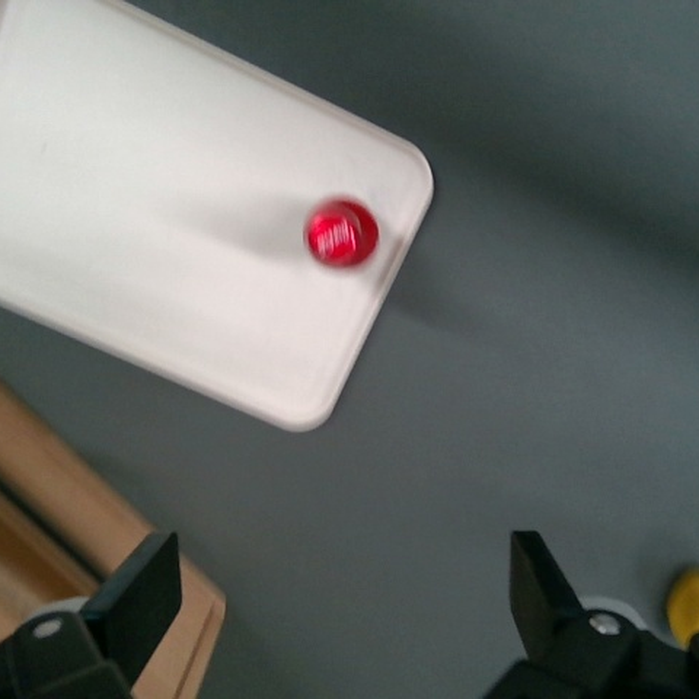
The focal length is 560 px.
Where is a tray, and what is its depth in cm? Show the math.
Pixel: (128, 181)
Edge pixels: (99, 346), (227, 54)
Apparent size = sqrt((227 - 99)^2 + (346 - 54)^2) = 319 px
True size: about 27.4 cm
Distance from the camera = focal length * true size / apparent size = 560 * 27.4 / 319 = 48.1 cm
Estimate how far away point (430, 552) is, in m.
0.561
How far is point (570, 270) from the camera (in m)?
0.500
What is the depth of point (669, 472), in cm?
54.8
